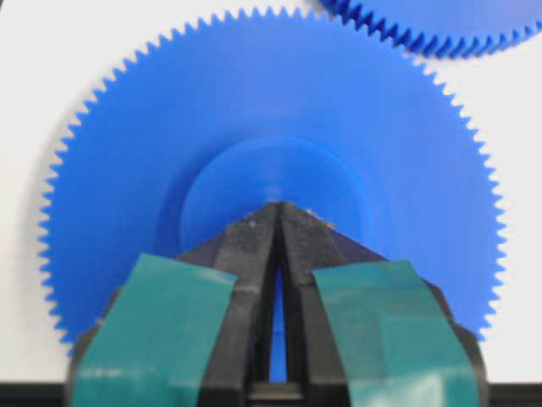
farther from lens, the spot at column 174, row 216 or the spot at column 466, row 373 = spot at column 174, row 216
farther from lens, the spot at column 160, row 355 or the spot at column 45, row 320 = spot at column 45, row 320
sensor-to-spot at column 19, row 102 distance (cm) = 17.4
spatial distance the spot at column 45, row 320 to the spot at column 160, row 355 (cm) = 12.6
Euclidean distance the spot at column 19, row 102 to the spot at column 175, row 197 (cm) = 6.1
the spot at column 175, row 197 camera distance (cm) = 16.4
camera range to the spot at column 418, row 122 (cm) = 16.8
